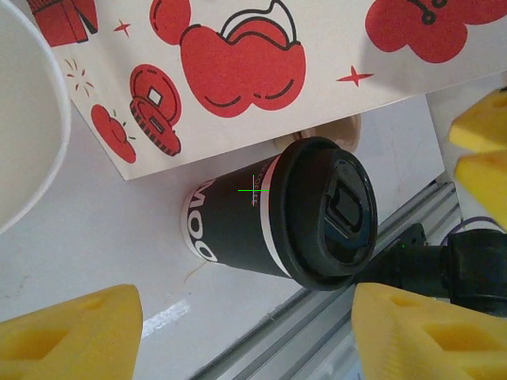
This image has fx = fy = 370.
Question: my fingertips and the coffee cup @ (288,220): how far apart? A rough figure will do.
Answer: I'd put it at 4 inches.

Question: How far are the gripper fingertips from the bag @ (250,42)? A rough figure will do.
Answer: Roughly 4 inches.

